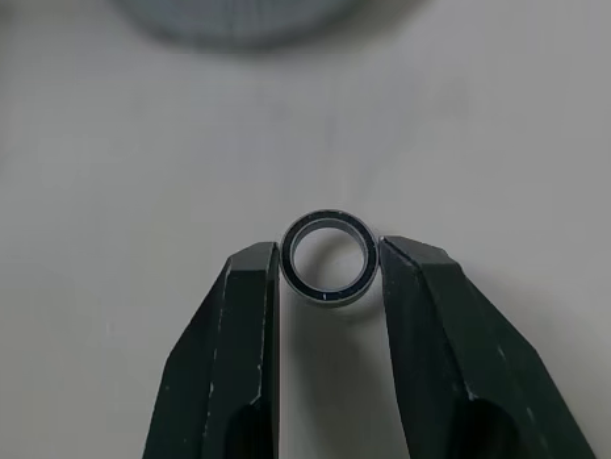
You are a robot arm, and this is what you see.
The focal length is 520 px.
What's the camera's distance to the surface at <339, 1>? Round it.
15 centimeters.
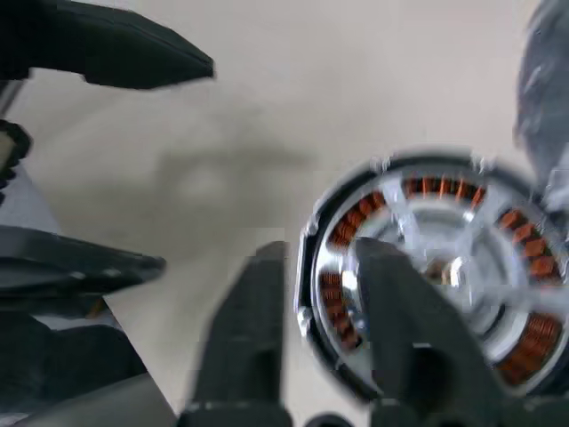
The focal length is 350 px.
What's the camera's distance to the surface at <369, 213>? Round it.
12 centimeters.
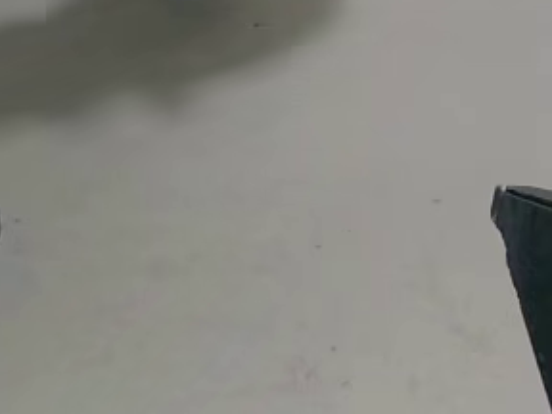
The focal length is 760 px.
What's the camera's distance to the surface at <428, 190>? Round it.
24 centimeters.
